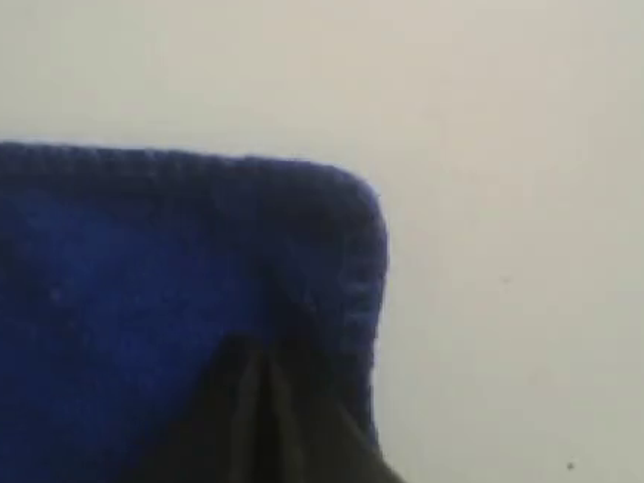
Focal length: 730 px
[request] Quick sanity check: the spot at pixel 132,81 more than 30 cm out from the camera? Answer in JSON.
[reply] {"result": false}
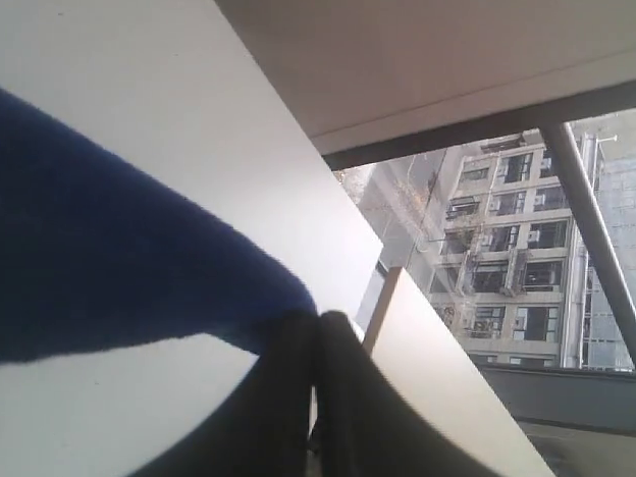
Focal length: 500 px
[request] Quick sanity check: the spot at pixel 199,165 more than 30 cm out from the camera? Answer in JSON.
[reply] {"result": true}
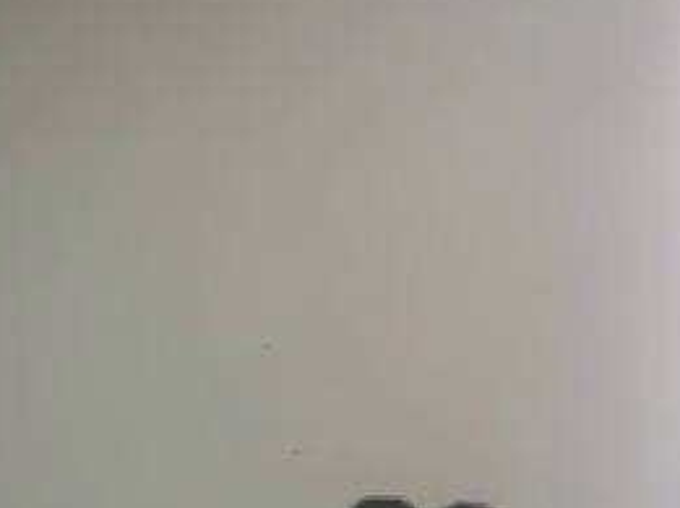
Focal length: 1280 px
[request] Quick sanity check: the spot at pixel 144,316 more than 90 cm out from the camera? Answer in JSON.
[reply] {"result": false}
